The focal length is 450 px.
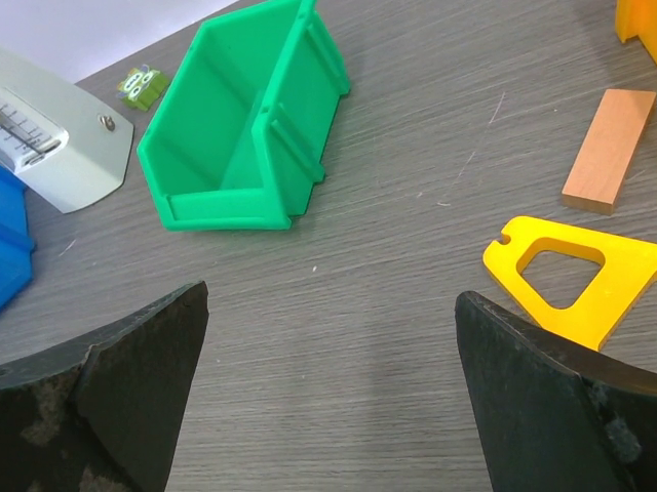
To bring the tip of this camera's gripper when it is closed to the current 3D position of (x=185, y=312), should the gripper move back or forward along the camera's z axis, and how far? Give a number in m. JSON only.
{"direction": "back", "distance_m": 0.020}

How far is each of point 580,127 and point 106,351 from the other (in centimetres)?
27.9

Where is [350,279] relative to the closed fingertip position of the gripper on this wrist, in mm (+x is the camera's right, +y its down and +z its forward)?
(14, 4, 140)

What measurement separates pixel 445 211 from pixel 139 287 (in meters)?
0.265

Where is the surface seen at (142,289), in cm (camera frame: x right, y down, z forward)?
(-15.9, 3.7, 38.1)

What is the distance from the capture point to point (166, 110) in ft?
1.133

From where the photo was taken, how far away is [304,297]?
11.78 inches

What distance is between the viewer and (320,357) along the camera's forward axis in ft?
0.894

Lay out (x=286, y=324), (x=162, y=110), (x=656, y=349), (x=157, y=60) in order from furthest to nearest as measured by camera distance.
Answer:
(x=157, y=60) > (x=162, y=110) > (x=286, y=324) > (x=656, y=349)

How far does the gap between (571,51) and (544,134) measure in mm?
70

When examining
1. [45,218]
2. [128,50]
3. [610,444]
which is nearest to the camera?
[610,444]

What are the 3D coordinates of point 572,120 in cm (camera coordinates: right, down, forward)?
(15.0, -7.7, 26.8)

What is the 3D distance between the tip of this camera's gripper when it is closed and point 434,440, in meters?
0.120

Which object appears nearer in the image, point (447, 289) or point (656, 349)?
point (656, 349)

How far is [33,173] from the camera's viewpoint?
0.453 metres

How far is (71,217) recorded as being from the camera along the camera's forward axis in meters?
0.497

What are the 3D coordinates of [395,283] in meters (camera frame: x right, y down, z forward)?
(0.041, 0.023, 0.272)

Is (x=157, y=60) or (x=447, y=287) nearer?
(x=447, y=287)

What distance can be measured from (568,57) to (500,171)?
0.317 ft

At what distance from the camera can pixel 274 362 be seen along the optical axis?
11.26 inches

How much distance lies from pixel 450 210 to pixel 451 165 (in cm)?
3.6

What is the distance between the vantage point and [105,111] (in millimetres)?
497

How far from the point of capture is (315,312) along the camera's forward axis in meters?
0.290

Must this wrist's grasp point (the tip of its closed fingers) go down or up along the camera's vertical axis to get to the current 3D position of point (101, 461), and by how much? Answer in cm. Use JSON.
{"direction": "down", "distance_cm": 2.4}

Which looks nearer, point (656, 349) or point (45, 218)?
point (656, 349)

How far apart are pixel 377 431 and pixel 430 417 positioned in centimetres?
3.0

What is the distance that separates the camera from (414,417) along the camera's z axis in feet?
0.754
